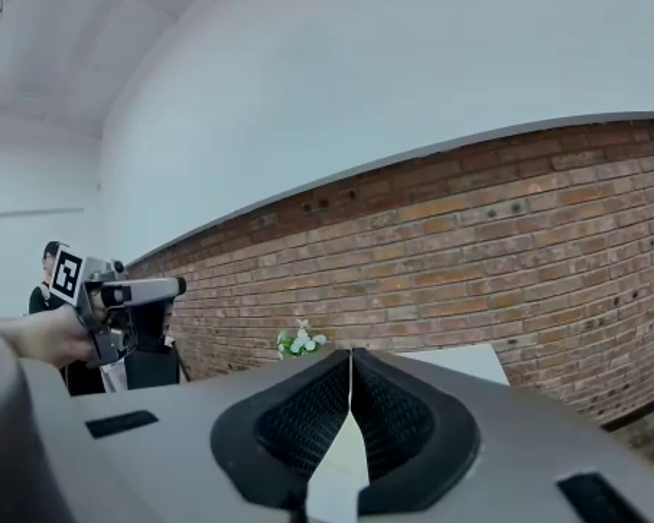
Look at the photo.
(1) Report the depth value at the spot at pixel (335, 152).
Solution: 62.9 cm
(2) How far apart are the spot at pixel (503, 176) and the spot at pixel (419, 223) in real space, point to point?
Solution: 32.4 cm
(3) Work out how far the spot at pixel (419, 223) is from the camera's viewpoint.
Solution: 69.6 cm
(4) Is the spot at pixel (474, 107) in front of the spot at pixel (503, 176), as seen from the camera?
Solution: yes
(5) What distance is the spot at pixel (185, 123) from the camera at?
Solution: 90.6 cm
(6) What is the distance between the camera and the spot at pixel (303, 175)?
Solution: 68.9 cm
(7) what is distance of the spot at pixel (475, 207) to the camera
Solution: 60.5 cm
